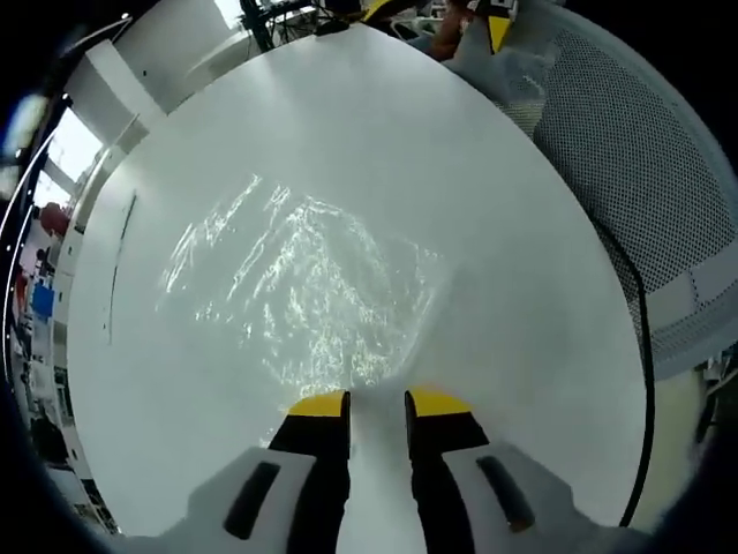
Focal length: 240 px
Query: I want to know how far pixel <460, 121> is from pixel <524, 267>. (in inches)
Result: roughly 6.1 in
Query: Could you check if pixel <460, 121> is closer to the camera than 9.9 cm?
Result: nope
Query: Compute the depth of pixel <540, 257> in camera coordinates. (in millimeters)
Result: Estimated at 141 mm.
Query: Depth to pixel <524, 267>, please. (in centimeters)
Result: It's 14.2 cm away.
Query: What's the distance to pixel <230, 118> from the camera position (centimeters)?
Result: It's roughly 28.1 cm from the lens.
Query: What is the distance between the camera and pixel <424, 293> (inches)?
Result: The camera is 5.8 in from pixel <424, 293>.
